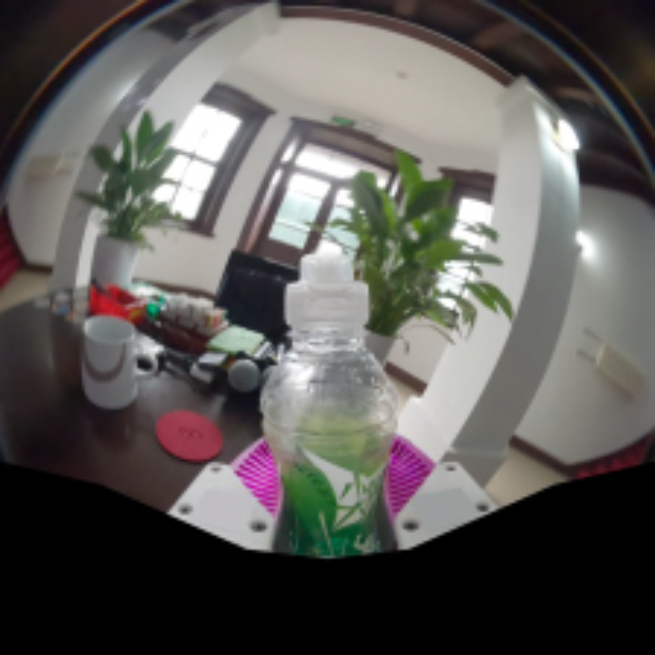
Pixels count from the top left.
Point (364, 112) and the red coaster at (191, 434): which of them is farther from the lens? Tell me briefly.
The farther one is point (364, 112).
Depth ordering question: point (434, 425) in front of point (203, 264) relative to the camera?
Yep
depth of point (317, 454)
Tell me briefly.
Point (317, 454) sits about 7.8 centimeters away.
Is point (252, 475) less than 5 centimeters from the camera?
Nope
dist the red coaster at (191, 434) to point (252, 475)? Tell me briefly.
Estimated: 22.9 centimeters.
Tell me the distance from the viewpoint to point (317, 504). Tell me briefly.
The camera is 8.4 centimeters from point (317, 504).
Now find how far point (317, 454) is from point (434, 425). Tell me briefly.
121.8 centimeters
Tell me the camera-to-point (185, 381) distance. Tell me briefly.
Depth: 35.9 centimeters.
